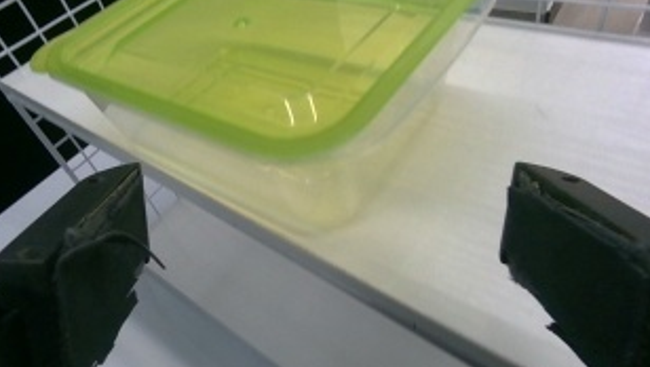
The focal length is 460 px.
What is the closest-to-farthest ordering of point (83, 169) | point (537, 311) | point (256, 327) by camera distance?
point (537, 311) → point (256, 327) → point (83, 169)

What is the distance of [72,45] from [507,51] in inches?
7.17

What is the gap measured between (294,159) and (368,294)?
55 mm

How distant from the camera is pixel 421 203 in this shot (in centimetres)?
15.5

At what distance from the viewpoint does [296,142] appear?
111 millimetres

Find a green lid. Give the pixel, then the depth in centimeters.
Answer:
(262, 36), 17.6 centimeters

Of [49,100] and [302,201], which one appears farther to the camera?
[49,100]

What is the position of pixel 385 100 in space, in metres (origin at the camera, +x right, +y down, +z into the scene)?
(0.015, -0.021, 0.115)

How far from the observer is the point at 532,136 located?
167 millimetres

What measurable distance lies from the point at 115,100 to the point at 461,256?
0.387ft

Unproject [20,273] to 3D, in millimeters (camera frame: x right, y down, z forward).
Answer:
(-43, 13, 61)

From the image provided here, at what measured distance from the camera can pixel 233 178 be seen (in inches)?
6.93

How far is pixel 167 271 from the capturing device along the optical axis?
38.7cm

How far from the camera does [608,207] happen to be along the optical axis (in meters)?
0.080

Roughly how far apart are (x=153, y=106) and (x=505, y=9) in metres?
1.752

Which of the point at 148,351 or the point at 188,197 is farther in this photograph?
the point at 148,351

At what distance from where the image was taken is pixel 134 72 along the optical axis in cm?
16.7

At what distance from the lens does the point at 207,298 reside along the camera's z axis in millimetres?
362
